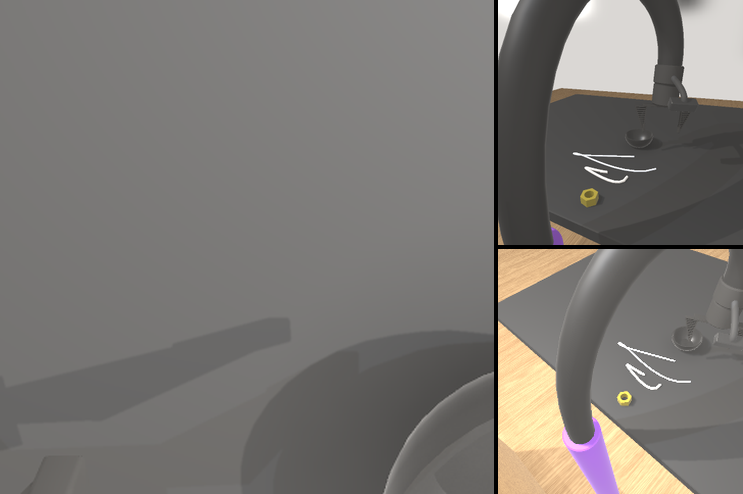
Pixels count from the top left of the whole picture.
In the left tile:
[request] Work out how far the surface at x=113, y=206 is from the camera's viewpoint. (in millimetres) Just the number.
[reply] 170
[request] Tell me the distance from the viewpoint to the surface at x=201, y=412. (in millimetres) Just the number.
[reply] 195
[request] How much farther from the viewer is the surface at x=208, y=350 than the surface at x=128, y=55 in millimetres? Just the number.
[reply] 32
